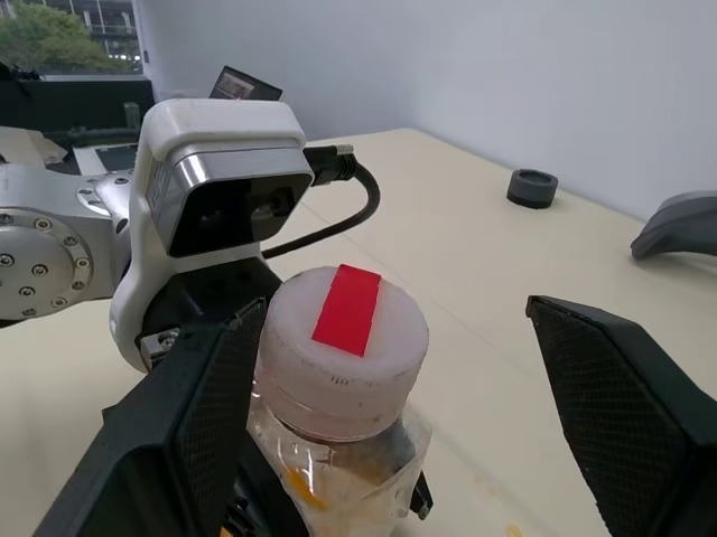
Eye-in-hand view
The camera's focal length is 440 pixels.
The camera is separated from the spot at (504, 520) by 248 millimeters.
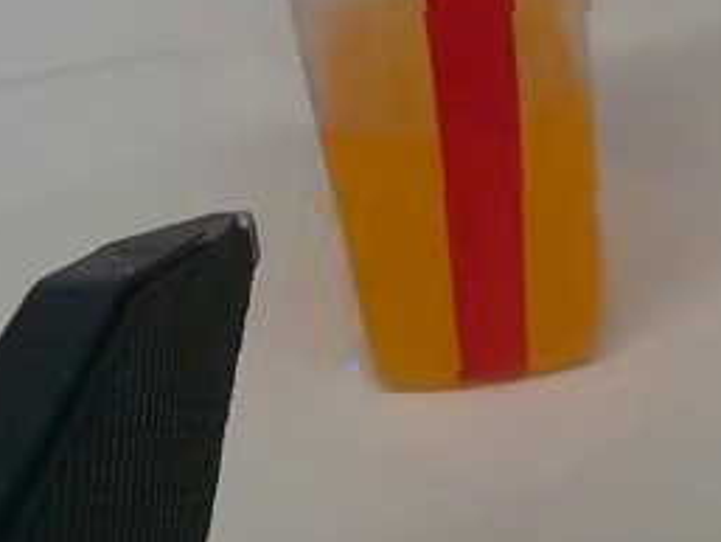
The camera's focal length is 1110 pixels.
The camera is separated from the spot at (649, 310) by 203 millimeters.
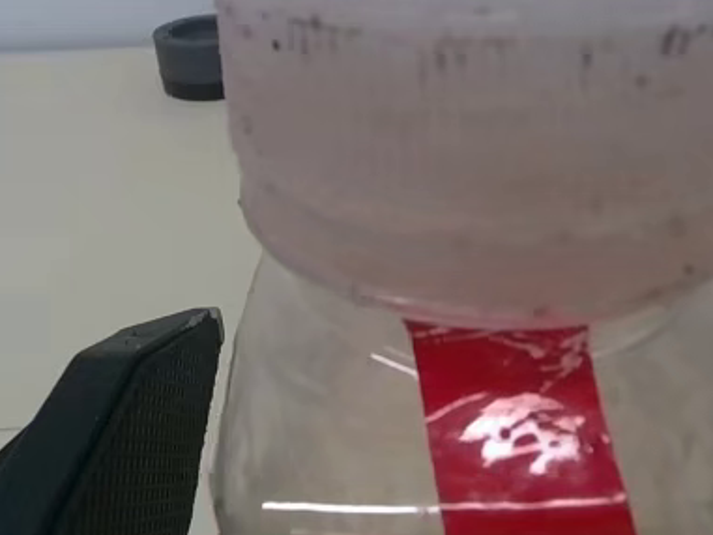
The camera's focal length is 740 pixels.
The camera is separated from the spot at (70, 431) by 67 millimeters.
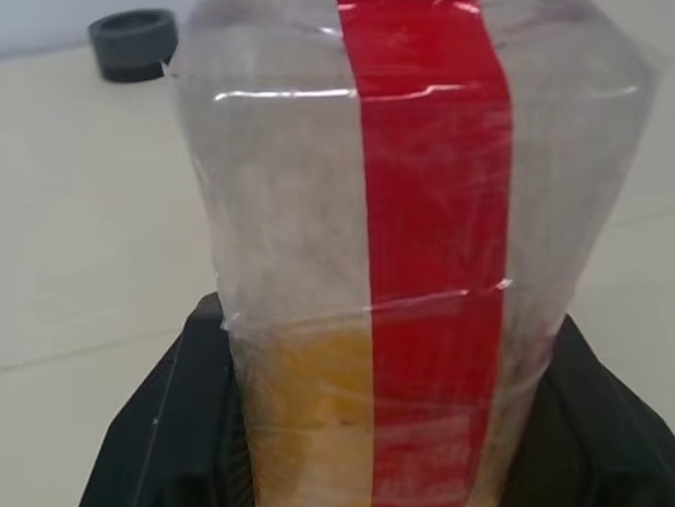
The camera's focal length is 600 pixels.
The camera is separated from the spot at (227, 330) by 68 millimeters.
